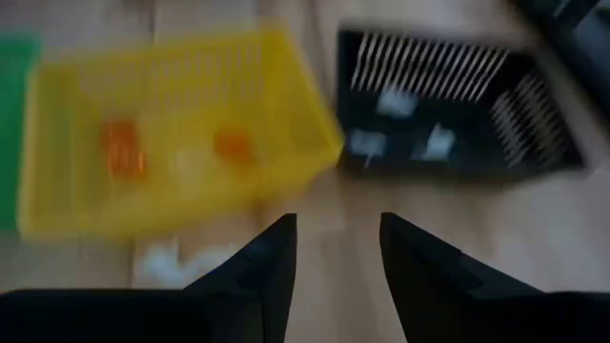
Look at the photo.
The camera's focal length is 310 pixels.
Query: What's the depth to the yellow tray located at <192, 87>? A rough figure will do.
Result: roughly 9 in
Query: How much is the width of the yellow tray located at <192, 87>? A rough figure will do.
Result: roughly 6 in
